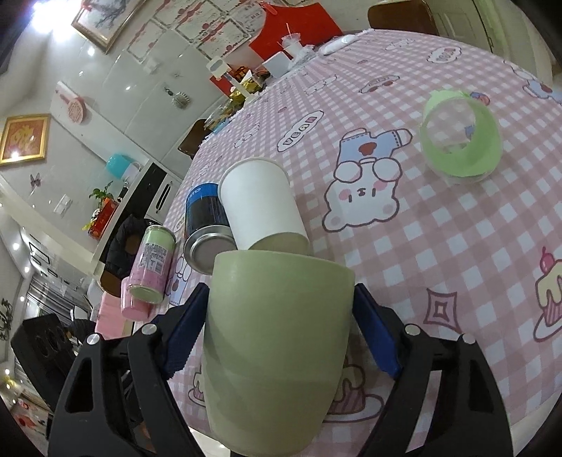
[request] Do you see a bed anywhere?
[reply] no
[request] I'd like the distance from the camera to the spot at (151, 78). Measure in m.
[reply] 0.928m
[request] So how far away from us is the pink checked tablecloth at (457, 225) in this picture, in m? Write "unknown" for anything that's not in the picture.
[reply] 0.106m
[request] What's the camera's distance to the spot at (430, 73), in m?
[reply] 0.184m
